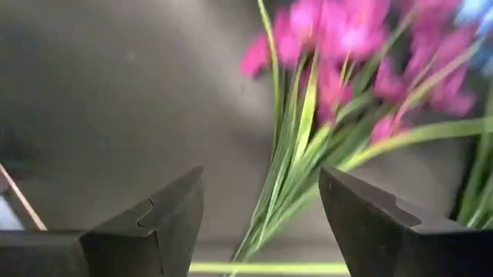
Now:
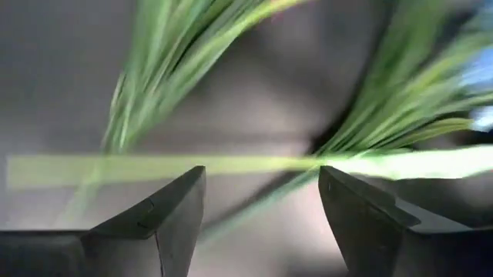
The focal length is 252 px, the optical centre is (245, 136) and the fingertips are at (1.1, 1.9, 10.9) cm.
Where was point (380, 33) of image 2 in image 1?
[468, 161]
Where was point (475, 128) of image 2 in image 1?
out of view
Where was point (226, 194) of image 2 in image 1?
out of view
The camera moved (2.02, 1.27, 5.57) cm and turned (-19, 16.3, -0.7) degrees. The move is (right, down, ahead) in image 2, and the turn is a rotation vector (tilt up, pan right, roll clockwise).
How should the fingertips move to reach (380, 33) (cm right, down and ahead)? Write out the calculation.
Same point in image 1: (468, 161)
Lens distortion: small
With the camera's turn undone = (468, 161) rotated by (19, -16.3, 0.7) degrees = (366, 81)
Disparity in y = 81 - 33 = 48 px
Pixels from centre = 81 - 136 = -55 px
Depth = (focal length × move down - pixels from centre × move ahead) / disparity = (252 × 1.27 - (-55) × 5.57) / 48 = (320.04 - (-306.35)) / 48 = 626.39 / 48 = 13.0 cm
Right of the camera ≈ 7.1 cm
Down from the camera ≈ -5.4 cm
Offset = (right, down, depth) - fingertips = (7.1, -5.4, 13.0) - (1.1, 1.9, 10.9) = (6.0, -7.3, 2.1) cm
Would closing now pinch that exact spot? no
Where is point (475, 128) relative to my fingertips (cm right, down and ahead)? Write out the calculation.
Same point in image 1: out of view, so can't triangulate
Estimated depth ≈ 13.8 cm
Right of the camera ≈ 12.8 cm
Down from the camera ≈ -0.4 cm
Offset = (right, down, depth) - fingertips = (12.8, -0.4, 13.8) - (1.1, 1.9, 10.9) = (11.7, -2.3, 2.9) cm
Would closing now pinch that exact spot? no
